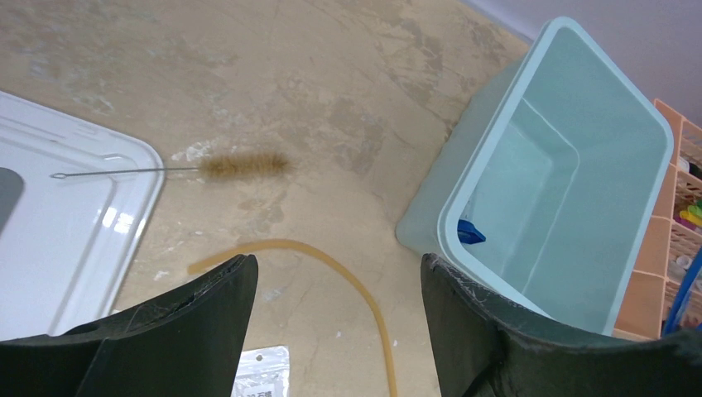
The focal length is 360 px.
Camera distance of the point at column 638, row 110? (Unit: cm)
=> 39.7cm
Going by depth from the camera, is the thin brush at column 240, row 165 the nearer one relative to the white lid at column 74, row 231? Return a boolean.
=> false
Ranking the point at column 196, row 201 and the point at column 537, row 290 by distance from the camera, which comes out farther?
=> the point at column 537, row 290
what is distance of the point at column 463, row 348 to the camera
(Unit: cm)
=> 9.3cm
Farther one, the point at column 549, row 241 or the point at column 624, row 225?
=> the point at column 549, row 241
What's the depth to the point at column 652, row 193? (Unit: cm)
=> 38.1cm
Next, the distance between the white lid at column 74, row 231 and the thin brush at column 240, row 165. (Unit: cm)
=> 15.4cm
